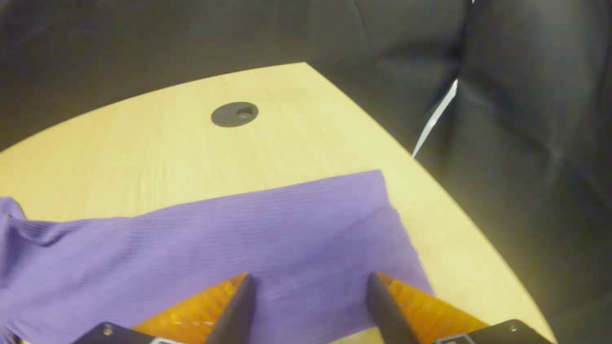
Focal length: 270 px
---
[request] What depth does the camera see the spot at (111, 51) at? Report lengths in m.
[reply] 0.272
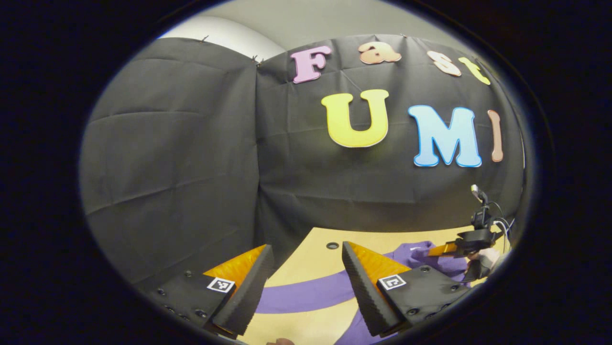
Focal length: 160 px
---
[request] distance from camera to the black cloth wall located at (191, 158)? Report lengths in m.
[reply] 0.635
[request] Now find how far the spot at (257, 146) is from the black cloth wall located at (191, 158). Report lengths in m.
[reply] 0.564
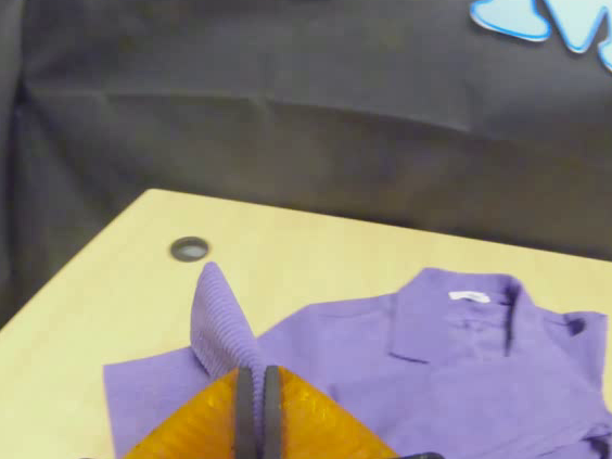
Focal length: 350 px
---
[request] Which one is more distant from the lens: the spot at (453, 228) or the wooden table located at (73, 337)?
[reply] spot at (453, 228)
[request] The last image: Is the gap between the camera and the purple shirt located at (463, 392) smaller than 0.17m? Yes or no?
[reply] no
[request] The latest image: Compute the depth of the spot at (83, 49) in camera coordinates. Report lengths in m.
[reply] 0.528
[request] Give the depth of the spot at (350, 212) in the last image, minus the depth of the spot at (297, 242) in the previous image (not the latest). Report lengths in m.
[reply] -0.402
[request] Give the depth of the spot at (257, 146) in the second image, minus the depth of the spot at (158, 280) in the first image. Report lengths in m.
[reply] 1.003
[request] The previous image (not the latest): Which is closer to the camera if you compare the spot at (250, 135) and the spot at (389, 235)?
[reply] spot at (389, 235)
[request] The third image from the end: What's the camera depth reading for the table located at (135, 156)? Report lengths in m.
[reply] 0.216
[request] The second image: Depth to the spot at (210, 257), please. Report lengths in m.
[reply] 0.621
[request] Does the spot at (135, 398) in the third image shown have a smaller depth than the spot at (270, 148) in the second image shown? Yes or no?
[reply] yes
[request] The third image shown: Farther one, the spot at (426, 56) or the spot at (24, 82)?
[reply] spot at (24, 82)
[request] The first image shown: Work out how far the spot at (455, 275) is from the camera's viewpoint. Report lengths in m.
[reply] 0.125
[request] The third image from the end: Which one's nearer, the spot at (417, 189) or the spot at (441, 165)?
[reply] spot at (417, 189)
